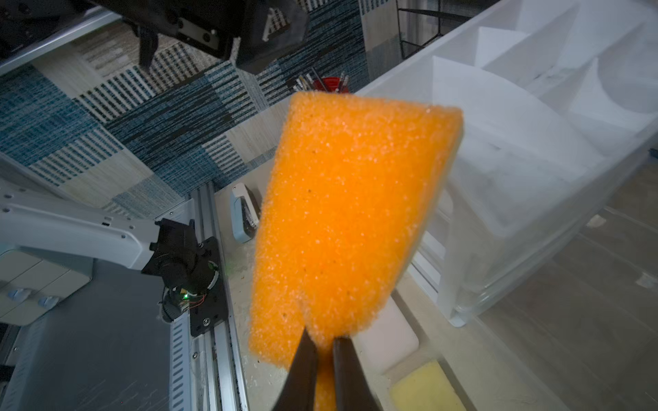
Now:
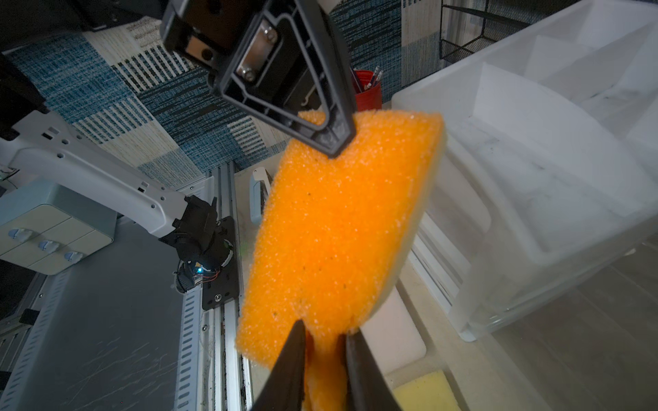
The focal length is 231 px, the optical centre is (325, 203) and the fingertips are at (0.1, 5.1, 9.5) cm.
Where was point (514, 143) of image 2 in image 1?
[472, 127]
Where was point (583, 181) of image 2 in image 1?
[533, 154]
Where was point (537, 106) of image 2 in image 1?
[484, 90]
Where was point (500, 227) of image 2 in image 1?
[462, 209]
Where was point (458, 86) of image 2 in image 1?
[413, 80]
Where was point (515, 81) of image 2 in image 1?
[464, 70]
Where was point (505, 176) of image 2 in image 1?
[466, 159]
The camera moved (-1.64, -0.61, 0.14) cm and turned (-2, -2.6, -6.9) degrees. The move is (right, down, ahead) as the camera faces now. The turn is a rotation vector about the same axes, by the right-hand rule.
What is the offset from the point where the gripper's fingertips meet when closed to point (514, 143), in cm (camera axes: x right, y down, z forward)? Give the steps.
In image 1: (472, 127)
Lens distortion: small, but non-square pixels can throw off triangulation
Depth ≈ 22.9 cm
Right of the camera ≈ 18.8 cm
Down from the camera ≈ -5.6 cm
Offset = (right, down, depth) - fingertips = (18.8, -5.6, 22.9) - (0.1, 5.1, 9.5) = (18.7, -10.7, 13.4) cm
Is that point where the fingertips would close? no
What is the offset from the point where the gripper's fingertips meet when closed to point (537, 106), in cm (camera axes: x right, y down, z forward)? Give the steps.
In image 1: (484, 90)
Lens distortion: small
With the camera's turn undone = (484, 90) rotated by (2, 2.6, 6.9) degrees = (517, 97)
Parallax in x = 517 - 537 = -20 px
Pixels from centre = 517 - 325 = 192 px
Depth = (focal length * move right - pixels from centre * move ahead) / parallax = (231 * (-1.64) - 192 * 0.14) / (-20) = (-378.84 - 26.88) / (-20) = -405.72 / (-20) = 20.3 cm
Right of the camera ≈ 18.7 cm
Down from the camera ≈ -8.0 cm
Offset = (right, down, depth) - fingertips = (18.7, -8.0, 20.3) - (0.1, 5.1, 9.5) = (18.6, -13.1, 10.8) cm
Is that point where the fingertips would close? no
